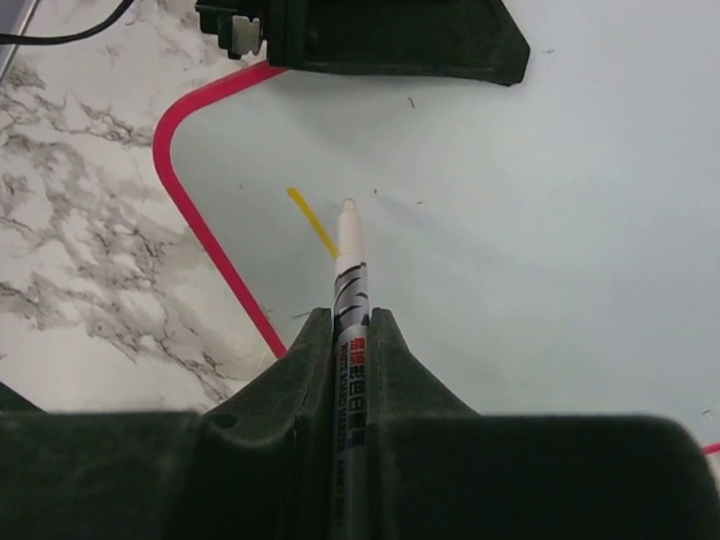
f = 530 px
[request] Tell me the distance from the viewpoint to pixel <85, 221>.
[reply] 41.8 centimeters
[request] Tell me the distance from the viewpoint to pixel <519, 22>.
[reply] 17.2 centimeters
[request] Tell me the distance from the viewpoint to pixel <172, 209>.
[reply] 40.1 centimeters
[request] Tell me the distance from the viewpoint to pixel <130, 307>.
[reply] 40.5 centimeters
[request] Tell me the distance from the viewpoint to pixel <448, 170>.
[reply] 19.8 centimeters
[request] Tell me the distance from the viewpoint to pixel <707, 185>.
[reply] 20.3 centimeters
